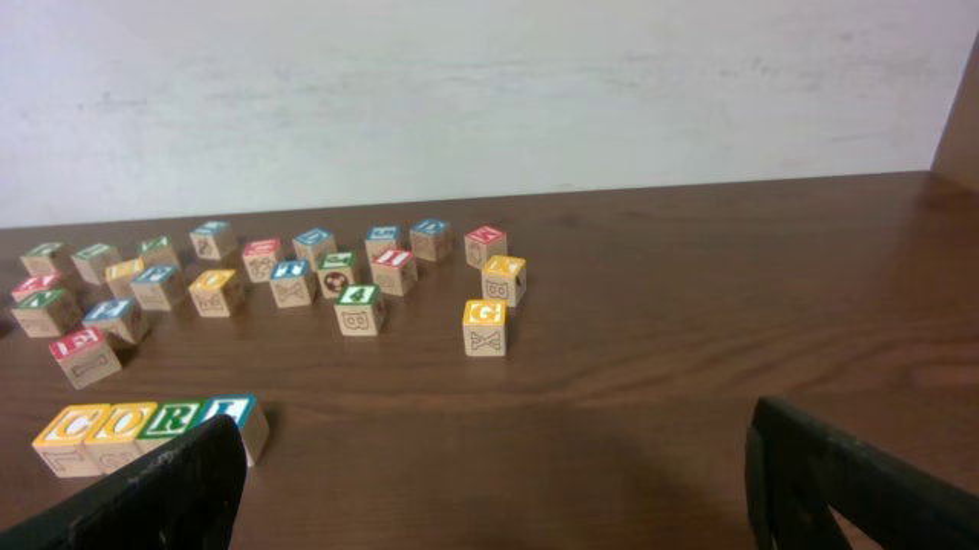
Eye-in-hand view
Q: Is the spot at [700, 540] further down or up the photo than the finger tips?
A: down
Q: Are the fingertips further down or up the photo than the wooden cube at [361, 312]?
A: down
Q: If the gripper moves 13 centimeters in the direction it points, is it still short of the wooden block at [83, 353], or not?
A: yes
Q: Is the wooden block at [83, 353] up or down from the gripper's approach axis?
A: down
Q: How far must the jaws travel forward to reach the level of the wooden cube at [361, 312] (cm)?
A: 26.6 centimeters
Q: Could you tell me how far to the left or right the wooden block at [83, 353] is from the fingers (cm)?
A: 29.0 centimeters left
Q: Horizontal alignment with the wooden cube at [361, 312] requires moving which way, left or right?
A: left
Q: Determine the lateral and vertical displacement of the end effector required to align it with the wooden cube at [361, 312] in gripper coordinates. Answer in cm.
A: 9.7 centimeters left / 11.7 centimeters down
